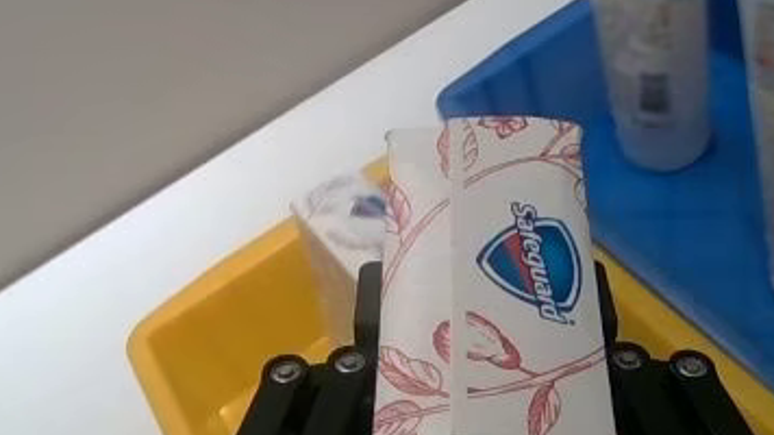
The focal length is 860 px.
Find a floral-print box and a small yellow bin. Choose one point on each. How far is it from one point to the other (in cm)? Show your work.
Floral-print box: pixel (490, 355), depth ≈ 13.2 cm
Small yellow bin: pixel (201, 351), depth ≈ 37.4 cm
Difference in the image plane ≈ 12.2 cm
Depth difference = 37.4 - 13.2 = 24.2 cm
Distance = √(difference in the image plane² + depth difference²) = √(12.2² + 24.2²) = 27.1 cm
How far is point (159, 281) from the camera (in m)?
0.468
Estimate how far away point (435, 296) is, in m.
0.139
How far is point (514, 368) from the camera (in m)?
0.131
